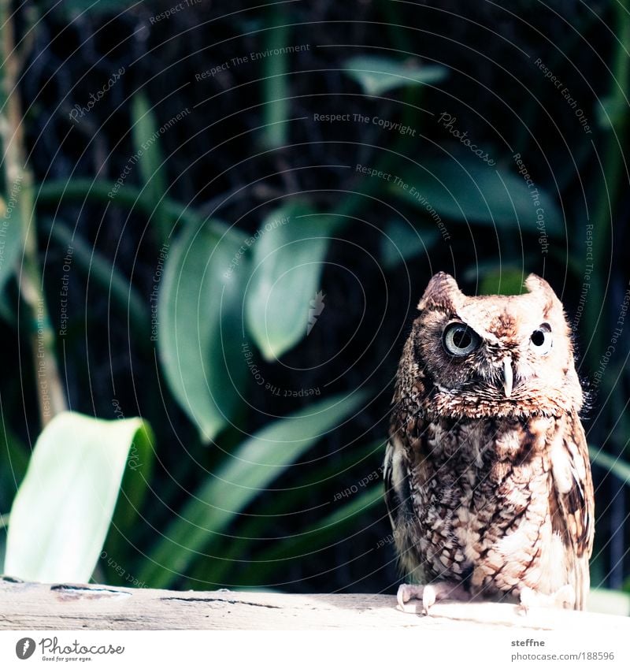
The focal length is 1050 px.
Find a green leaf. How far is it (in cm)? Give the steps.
Position in the image: (241, 484)
Endpoints: (140, 578), (364, 392)
Size in the image = √((364 − 140)² + (578 − 392)²) = 291 px
True size ≈ 19.8 cm
Depth = focal length × true size ÷ size in the image = 1050 × 19.8 ÷ 291 = 71.4 cm
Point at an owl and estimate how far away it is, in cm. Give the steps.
Position in the image: (490, 452)
Endpoints: (483, 296), (497, 599)
Size in the image = √((497 − 483)² + (599 − 296)²) = 303 px
True size ≈ 17.1 cm
Depth = focal length × true size ÷ size in the image = 1050 × 17.1 ÷ 303 = 59.3 cm
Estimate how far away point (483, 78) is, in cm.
77.4
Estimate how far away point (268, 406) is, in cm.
79.0
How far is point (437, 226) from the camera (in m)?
0.728
